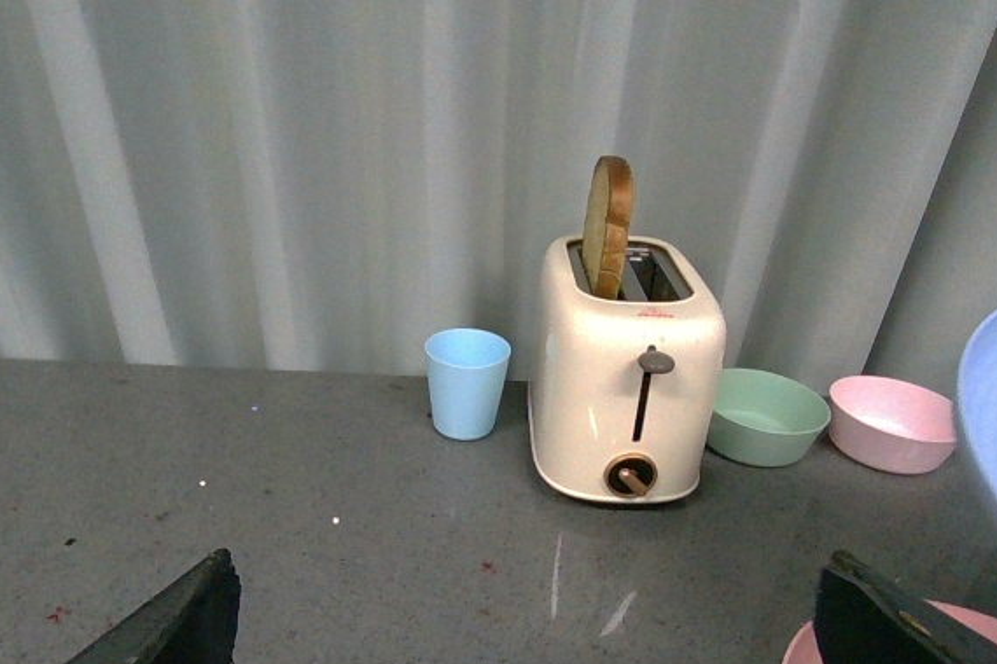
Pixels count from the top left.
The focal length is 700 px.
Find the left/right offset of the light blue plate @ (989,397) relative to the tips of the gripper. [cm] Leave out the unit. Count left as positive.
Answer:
-21.6
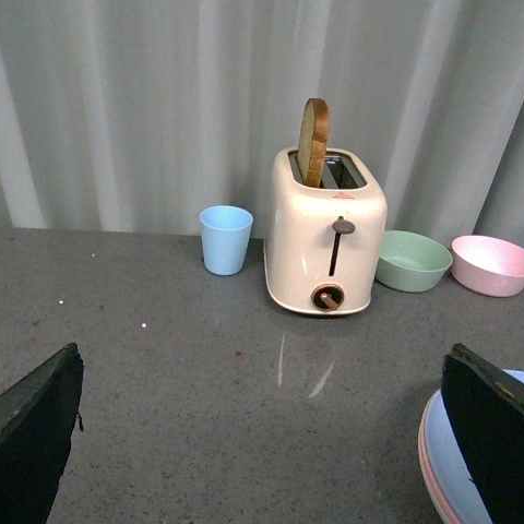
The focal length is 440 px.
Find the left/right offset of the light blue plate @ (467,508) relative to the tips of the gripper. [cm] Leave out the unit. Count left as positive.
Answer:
-18.2
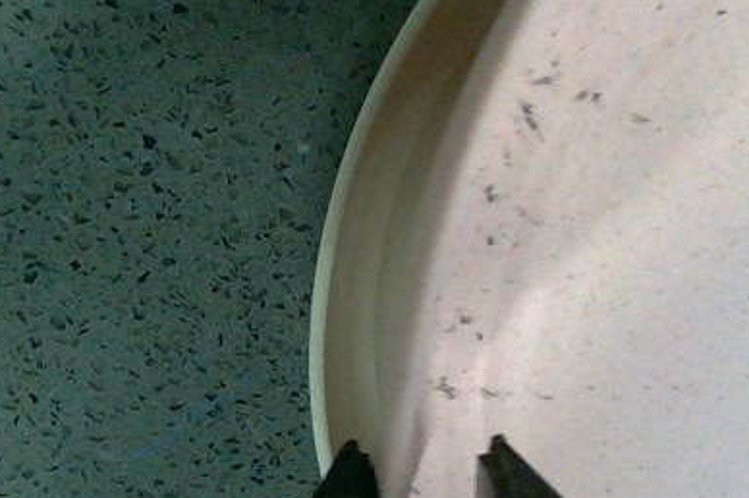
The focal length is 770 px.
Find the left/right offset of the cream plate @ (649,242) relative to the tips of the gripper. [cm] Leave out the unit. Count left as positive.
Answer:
-4.2
